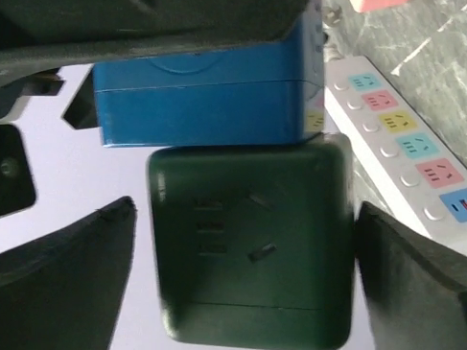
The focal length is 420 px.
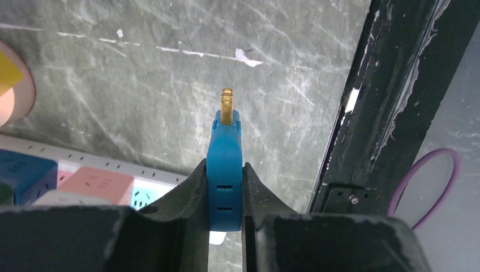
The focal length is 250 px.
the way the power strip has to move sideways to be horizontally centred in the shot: right.
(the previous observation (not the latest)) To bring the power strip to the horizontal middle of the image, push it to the left.
